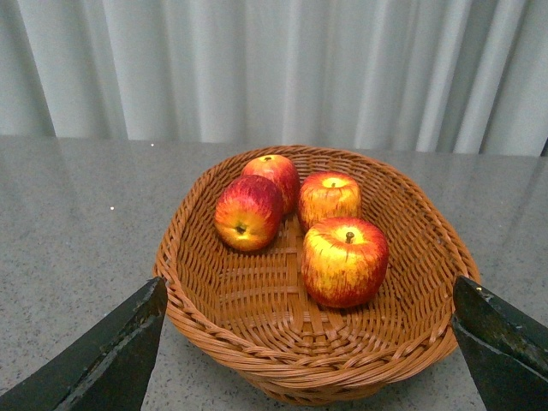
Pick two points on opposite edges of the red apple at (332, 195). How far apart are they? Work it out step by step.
True size ≈ 6.3 cm
Edge pixels: (298, 205), (359, 188)
Size in pixels = √((359 − 298)² + (205 − 188)²) = 63 px
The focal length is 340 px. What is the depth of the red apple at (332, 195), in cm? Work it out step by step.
Distance = focal length × true size / size in pixels = 340 × 6.3 / 63 = 34.0 cm
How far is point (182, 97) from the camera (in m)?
0.670
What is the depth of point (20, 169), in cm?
54.7
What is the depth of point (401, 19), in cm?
56.5
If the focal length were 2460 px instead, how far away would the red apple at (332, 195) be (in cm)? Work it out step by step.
Distance = focal length × true size / size in pixels = 2460 × 6.3 / 63 = 246.0 cm
